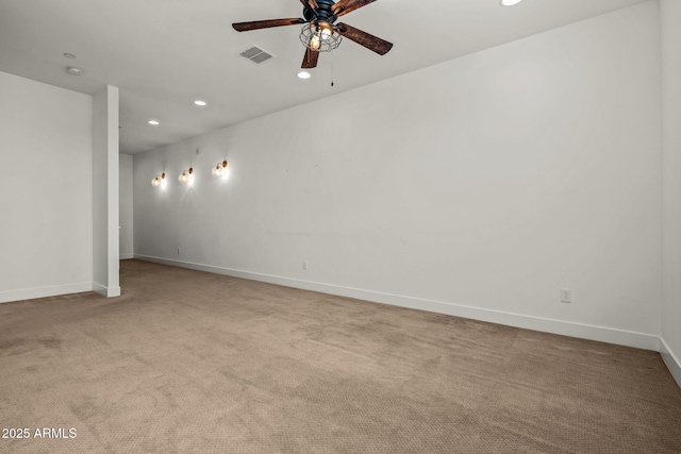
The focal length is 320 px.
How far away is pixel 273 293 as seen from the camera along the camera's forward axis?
15.4 ft

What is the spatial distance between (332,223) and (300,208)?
27.8 inches

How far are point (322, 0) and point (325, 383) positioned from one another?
274 centimetres

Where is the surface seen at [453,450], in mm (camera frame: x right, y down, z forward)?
(533, 1052, 1486)

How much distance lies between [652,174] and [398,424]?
2966 mm

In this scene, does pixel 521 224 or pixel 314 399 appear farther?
pixel 521 224

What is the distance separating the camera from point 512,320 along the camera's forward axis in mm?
3305

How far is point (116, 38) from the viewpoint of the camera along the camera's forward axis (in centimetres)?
331

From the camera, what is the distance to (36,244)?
14.4ft

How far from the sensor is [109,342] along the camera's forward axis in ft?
9.03

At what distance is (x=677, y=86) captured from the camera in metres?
2.24

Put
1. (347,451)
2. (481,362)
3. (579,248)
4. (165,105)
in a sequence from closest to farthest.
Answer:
(347,451)
(481,362)
(579,248)
(165,105)

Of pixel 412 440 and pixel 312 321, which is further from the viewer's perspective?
pixel 312 321

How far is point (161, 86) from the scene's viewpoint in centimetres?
449

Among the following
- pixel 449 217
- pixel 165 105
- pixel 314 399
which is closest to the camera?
pixel 314 399

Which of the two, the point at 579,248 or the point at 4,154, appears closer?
the point at 579,248

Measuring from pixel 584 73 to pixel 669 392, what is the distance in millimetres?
2664

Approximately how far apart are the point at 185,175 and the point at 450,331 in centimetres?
640

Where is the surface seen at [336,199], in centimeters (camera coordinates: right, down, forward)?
(-6, -41, 470)

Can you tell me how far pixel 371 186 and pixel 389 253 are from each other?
37.3 inches

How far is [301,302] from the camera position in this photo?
13.8 feet

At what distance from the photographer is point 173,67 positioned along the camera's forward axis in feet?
12.9

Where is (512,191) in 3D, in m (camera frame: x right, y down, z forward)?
(1.80, -0.37, 3.31)
